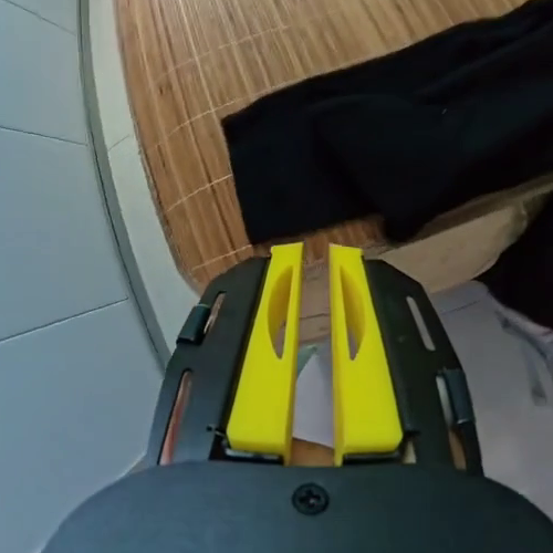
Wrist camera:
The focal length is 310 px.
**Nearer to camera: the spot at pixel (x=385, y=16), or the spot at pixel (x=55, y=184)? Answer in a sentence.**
Between the spot at pixel (x=385, y=16) and the spot at pixel (x=55, y=184), the one more in the foreground is the spot at pixel (x=385, y=16).

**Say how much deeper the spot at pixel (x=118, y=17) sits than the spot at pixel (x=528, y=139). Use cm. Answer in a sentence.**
From the viewpoint, the spot at pixel (x=118, y=17) is farther than the spot at pixel (x=528, y=139) by approximately 10.0 centimeters.

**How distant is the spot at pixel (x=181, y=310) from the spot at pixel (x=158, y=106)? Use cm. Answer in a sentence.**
Measured point to point, the spot at pixel (x=158, y=106) and the spot at pixel (x=181, y=310) are 86.7 centimeters apart.

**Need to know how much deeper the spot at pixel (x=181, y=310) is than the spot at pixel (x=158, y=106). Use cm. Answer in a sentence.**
The depth gap between the spot at pixel (x=158, y=106) and the farther spot at pixel (x=181, y=310) is 78.3 centimeters.

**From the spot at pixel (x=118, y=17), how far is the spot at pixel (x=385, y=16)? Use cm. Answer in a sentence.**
The Euclidean distance from the spot at pixel (x=118, y=17) to the spot at pixel (x=385, y=16) measures 36.8 centimeters.

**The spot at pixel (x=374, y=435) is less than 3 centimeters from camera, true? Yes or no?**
No

